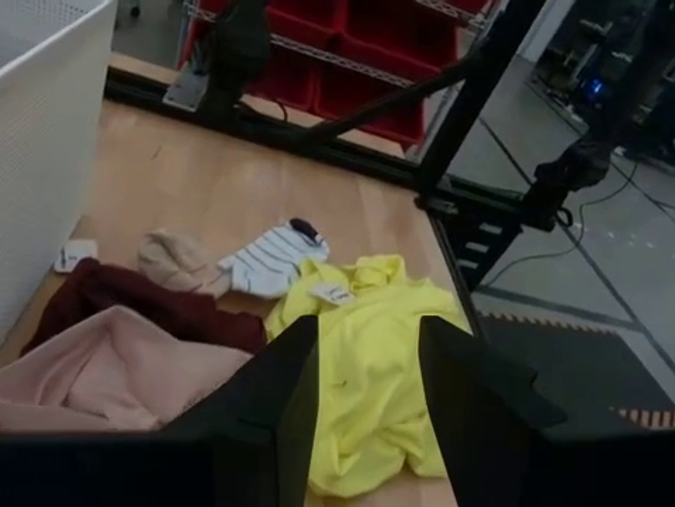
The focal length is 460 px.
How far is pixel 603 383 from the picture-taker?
196.4 centimetres

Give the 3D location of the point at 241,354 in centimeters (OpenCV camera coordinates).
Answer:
(-7.6, 7.9, 35.7)

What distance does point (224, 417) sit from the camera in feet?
0.20

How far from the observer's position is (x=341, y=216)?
655 mm

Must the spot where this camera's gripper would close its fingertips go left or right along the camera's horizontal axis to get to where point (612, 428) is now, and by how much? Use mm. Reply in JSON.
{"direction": "right", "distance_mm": 28}

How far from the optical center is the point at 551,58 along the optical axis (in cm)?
557.2

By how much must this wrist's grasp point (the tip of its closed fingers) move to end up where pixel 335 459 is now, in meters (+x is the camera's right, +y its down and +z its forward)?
(-0.010, 0.129, 0.217)

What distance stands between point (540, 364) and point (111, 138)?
6.046 feet

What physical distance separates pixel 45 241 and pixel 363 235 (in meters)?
0.39

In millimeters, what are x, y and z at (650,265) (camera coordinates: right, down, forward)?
(2151, 83, 3142)

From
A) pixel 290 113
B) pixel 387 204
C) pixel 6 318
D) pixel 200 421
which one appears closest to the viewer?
pixel 200 421

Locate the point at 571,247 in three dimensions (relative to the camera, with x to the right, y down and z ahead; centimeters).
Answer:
(149.6, -4.0, 292.5)

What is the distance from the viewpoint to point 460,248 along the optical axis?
2.911 ft

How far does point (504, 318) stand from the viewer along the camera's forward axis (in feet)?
6.73

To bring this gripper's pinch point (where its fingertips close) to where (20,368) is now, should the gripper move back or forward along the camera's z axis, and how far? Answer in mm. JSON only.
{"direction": "forward", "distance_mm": 156}

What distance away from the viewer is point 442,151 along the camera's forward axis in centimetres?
75.8

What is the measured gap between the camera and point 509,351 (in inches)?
74.17

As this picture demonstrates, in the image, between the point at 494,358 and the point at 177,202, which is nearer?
the point at 494,358

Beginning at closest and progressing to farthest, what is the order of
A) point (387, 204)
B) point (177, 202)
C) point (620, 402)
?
point (177, 202) < point (387, 204) < point (620, 402)

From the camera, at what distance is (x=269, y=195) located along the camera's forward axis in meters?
0.63

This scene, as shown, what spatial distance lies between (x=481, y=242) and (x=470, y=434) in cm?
84.4

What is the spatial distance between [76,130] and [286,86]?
1.86 m

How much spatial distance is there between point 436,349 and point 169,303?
0.29 m

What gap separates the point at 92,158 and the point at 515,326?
1.95 meters

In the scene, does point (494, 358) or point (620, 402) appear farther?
point (620, 402)

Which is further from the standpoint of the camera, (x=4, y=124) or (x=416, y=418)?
(x=416, y=418)

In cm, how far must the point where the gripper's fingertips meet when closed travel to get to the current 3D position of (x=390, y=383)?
25.7
